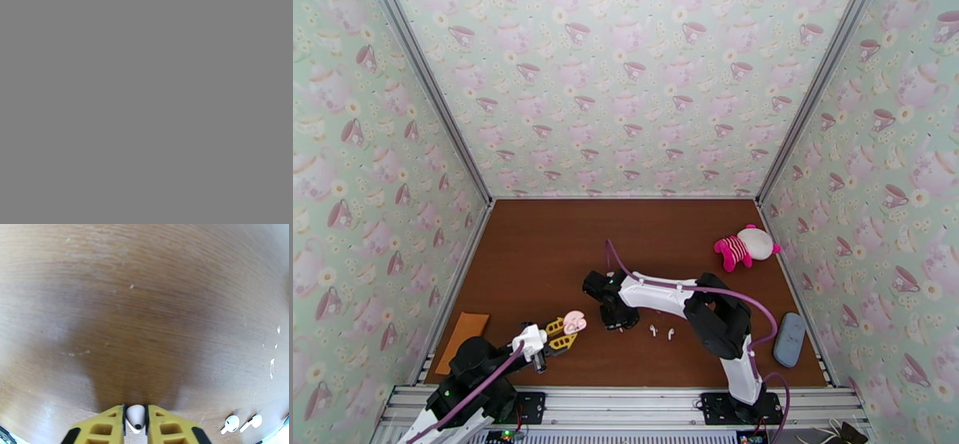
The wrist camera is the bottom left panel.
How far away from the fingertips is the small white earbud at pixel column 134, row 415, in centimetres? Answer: 1.1 centimetres.
